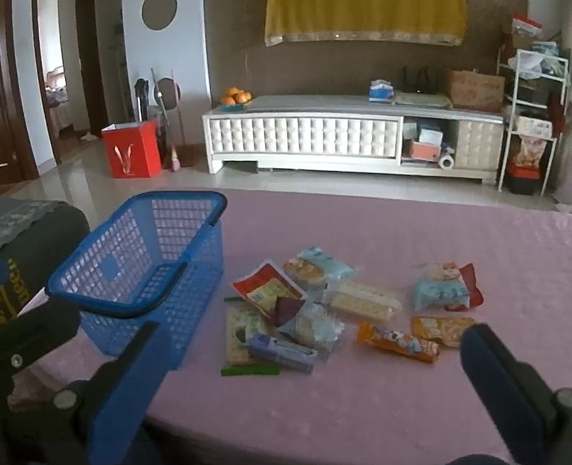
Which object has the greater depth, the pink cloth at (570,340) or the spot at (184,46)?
spot at (184,46)
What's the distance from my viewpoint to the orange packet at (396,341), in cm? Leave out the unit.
36.9
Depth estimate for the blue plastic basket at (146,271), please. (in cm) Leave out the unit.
51.0
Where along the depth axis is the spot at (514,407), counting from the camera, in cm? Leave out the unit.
6.6
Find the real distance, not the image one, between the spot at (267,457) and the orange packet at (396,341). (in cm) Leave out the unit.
19.4
